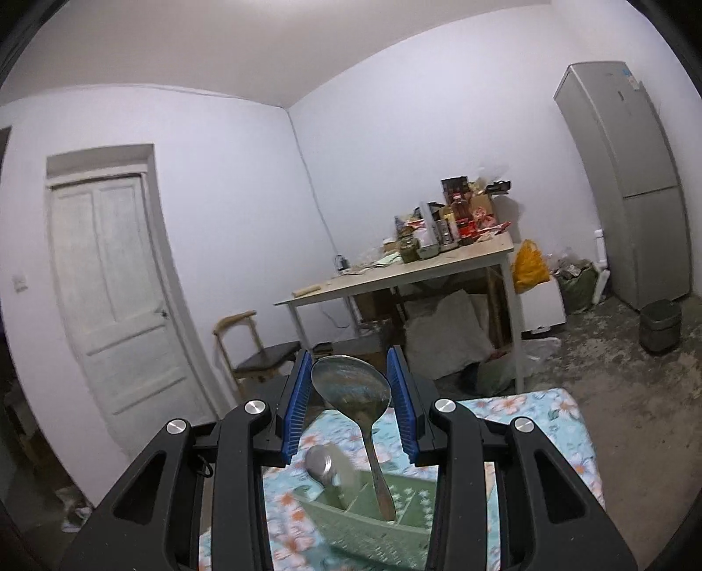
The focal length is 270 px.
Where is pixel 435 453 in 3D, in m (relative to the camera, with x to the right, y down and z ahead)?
(0.025, 0.047, 0.065)

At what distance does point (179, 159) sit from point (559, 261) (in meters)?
2.86

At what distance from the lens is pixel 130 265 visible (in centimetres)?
138.1

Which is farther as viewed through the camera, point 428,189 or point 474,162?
point 428,189

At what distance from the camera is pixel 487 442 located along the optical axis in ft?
0.20

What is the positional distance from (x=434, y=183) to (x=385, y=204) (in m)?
0.50

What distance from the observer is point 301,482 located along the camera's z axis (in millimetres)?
386

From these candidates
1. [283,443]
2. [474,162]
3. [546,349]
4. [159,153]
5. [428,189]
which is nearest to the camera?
[283,443]

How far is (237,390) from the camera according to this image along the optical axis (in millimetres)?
1634

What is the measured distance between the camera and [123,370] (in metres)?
1.22

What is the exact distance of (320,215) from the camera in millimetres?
2757

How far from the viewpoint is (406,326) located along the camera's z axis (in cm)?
148.3

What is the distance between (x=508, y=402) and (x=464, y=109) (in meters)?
2.27

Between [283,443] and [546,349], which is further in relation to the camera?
[546,349]

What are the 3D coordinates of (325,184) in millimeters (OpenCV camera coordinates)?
(-227, -1092, 2640)

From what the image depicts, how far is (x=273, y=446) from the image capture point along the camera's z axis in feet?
0.21

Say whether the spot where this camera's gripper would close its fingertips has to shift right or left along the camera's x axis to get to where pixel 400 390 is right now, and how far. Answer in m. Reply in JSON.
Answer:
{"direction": "right", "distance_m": 0.018}

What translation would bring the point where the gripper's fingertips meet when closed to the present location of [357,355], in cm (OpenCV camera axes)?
(5.5, 32.8, 136.1)

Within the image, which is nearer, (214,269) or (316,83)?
(214,269)

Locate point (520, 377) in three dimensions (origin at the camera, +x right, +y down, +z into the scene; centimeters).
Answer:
(71.9, 35.9, 91.7)

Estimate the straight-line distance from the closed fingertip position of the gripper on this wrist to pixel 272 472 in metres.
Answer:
0.49

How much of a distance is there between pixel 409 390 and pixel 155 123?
2353 millimetres

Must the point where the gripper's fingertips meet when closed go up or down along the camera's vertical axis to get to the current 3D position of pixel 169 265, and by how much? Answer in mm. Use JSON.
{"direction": "up", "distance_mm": 199}

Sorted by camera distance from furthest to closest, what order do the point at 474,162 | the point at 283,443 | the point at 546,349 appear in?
the point at 474,162 > the point at 546,349 > the point at 283,443

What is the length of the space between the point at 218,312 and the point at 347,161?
182.7 cm

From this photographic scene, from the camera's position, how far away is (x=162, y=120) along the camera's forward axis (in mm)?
1411

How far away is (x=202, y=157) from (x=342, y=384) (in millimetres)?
2227
